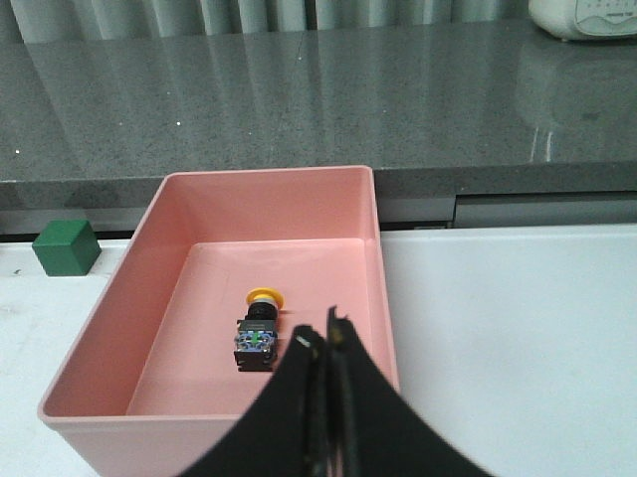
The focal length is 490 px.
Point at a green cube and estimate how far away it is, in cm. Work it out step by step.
Position in the image: (67, 248)
Endpoints: (65, 221), (67, 276)
Span in the image = √((67 − 65)² + (276 − 221)²) = 55 px
Physical span ≈ 6.6 cm
Distance from the camera = focal length × physical span ÷ span in the image = 490 × 6.6 ÷ 55 = 58.8 cm
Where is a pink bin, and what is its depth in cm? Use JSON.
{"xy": [149, 388], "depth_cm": 45.1}
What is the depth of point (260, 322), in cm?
46.6
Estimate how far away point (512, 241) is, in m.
0.593
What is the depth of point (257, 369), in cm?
45.6
